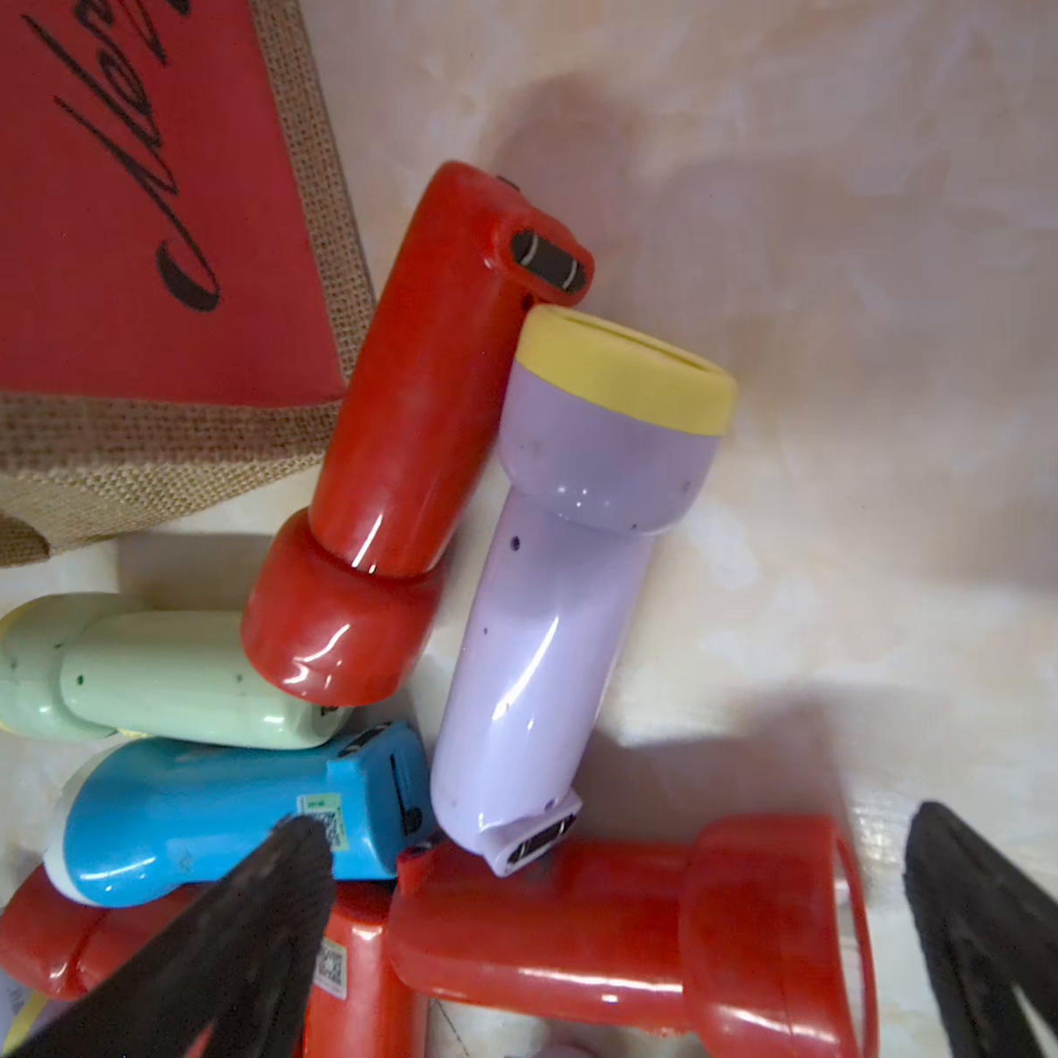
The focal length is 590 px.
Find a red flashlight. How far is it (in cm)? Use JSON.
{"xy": [353, 570], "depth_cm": 14.4}
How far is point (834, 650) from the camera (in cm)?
14.3
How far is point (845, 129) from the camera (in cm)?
12.6
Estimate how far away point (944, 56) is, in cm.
11.9
